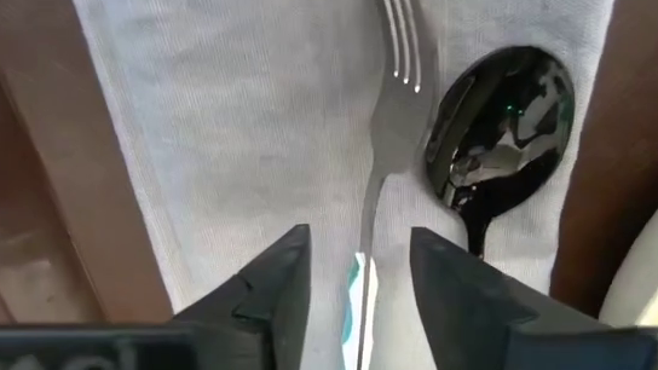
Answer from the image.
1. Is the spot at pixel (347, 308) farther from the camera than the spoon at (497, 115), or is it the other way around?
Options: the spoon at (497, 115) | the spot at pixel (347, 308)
the spot at pixel (347, 308)
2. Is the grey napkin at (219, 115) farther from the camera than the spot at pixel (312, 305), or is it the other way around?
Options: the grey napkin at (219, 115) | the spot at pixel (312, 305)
the spot at pixel (312, 305)
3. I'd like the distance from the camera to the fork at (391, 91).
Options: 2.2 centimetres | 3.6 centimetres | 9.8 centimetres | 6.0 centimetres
9.8 centimetres
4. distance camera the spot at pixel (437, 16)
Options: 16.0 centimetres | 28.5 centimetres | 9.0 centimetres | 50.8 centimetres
9.0 centimetres
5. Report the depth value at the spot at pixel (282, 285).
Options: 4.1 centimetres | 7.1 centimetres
7.1 centimetres
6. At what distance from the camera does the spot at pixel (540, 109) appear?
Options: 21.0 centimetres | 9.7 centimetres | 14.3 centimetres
9.7 centimetres
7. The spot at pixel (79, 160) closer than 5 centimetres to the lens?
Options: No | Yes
No
